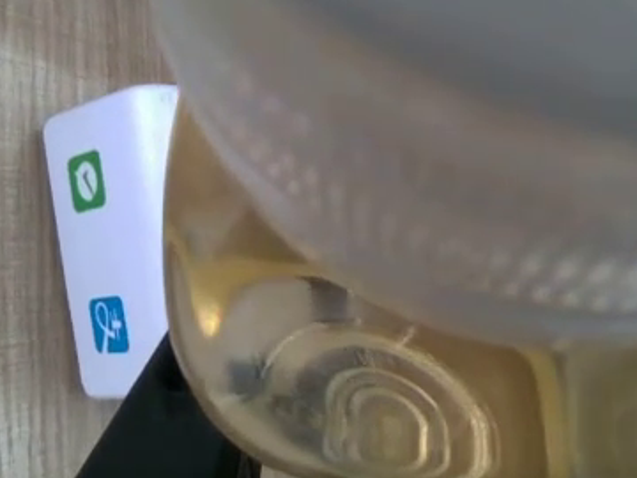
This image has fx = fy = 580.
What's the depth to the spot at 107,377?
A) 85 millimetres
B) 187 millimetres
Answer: B
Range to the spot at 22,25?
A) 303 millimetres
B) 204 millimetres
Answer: B
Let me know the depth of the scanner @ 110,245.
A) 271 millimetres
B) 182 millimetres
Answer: B
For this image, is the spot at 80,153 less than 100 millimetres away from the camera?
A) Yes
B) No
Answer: B
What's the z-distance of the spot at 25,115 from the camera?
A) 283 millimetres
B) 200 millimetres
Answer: B
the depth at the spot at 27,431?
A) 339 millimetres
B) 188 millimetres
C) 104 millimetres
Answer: B
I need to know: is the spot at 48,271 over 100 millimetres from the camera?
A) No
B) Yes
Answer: B
